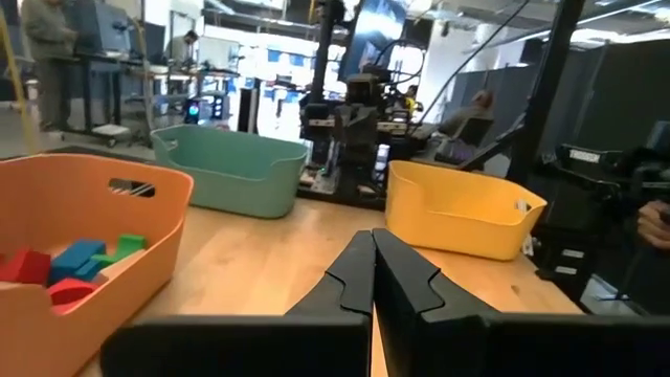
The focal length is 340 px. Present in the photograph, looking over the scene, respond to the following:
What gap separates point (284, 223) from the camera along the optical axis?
614mm

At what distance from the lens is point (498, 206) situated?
2.328 ft

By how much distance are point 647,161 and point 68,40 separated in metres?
4.614

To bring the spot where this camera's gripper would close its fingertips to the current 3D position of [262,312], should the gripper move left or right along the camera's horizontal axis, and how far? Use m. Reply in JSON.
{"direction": "left", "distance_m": 0.094}

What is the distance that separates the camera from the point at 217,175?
583 millimetres

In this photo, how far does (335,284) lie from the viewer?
6.9 cm

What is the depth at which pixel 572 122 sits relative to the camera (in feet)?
8.937

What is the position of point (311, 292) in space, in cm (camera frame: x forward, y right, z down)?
(6.7, -0.5, 2.0)

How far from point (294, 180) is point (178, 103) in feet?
15.298

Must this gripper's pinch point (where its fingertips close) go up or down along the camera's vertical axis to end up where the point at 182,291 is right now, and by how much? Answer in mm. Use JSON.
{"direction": "down", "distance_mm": 95}

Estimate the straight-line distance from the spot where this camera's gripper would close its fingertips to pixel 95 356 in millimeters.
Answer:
306

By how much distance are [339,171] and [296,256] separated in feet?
0.988

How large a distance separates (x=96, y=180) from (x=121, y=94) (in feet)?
14.895

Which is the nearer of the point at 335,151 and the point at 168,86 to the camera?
the point at 335,151

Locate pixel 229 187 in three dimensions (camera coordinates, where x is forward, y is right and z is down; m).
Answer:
(0.591, -0.188, -0.008)

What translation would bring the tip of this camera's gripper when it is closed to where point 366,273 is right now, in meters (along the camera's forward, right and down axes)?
(-0.035, -0.004, -0.001)

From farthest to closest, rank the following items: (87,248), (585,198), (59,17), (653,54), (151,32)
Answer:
(151,32)
(59,17)
(653,54)
(585,198)
(87,248)

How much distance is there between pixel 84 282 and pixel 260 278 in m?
0.186

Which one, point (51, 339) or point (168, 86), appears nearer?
point (51, 339)

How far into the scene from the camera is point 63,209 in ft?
1.331

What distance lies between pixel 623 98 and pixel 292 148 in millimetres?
2657

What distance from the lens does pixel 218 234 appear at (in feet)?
1.752

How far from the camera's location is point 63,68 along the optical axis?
3.587 m

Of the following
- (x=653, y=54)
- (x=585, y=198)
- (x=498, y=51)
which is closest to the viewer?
(x=585, y=198)

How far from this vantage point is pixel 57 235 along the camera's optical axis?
1.329ft

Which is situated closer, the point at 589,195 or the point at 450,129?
the point at 589,195

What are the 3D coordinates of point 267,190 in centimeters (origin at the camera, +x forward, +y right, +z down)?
(59.1, -12.2, -0.4)
